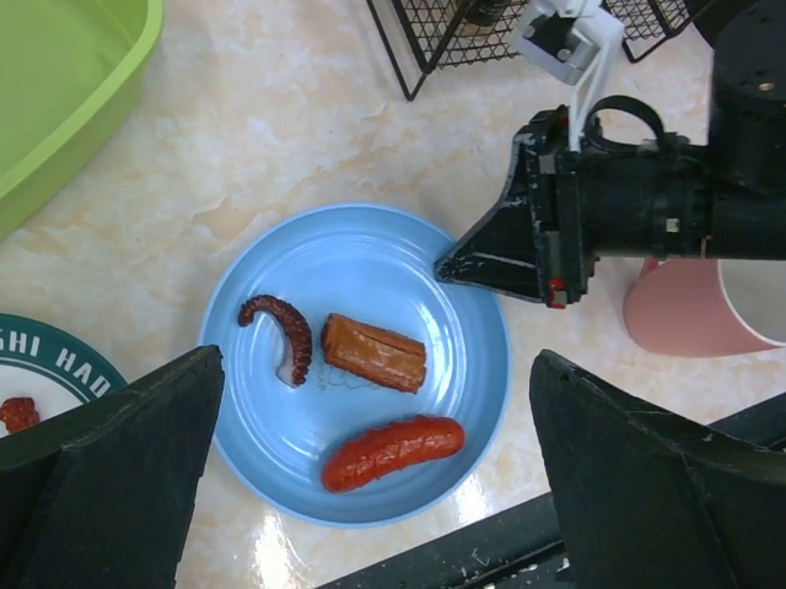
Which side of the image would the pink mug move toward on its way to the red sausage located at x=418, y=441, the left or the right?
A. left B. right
A
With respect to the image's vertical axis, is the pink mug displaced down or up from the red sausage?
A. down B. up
B
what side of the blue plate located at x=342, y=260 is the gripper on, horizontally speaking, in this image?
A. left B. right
B
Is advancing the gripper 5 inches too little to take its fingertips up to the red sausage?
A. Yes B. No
B
